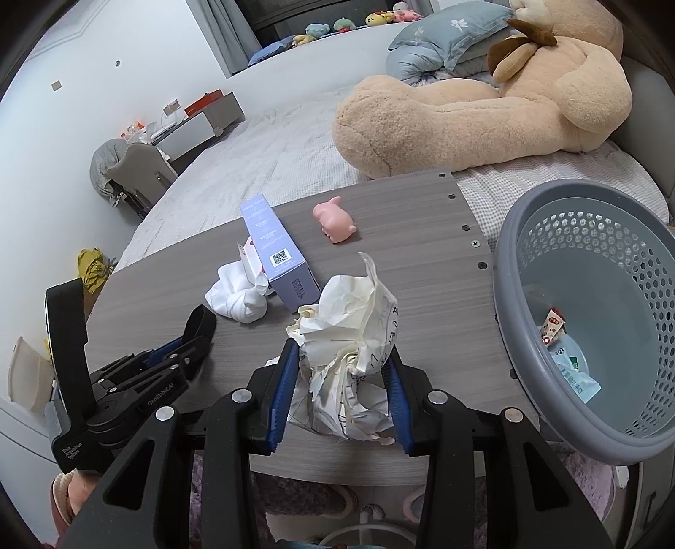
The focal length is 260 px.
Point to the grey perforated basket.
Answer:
[591, 405]

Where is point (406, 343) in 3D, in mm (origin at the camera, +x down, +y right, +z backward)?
(37, 47, -172)

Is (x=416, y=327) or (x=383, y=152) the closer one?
(x=416, y=327)

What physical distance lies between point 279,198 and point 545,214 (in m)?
0.518

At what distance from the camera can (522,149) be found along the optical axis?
1.178ft

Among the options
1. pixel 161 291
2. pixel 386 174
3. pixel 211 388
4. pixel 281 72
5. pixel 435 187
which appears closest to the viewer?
pixel 211 388

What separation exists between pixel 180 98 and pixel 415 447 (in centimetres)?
223.2

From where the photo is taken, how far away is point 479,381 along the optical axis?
13.9cm

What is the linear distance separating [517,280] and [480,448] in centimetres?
12.1

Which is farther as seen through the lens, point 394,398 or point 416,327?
point 416,327

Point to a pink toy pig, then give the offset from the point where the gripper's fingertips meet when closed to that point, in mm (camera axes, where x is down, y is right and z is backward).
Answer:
(335, 222), offset (-98, -5, -106)

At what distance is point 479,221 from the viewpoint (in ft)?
1.195

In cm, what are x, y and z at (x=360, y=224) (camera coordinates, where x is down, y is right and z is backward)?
(-6.6, 2.2, -26.0)

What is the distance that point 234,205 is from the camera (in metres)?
0.617

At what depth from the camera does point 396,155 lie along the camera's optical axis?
0.355m

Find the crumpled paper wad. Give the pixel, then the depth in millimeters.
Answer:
(349, 359), 101 millimeters

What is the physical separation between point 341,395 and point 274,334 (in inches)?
5.04

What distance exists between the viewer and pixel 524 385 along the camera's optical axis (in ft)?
0.396

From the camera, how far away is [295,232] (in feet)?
0.943

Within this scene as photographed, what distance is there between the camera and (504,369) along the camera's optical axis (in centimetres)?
13.7
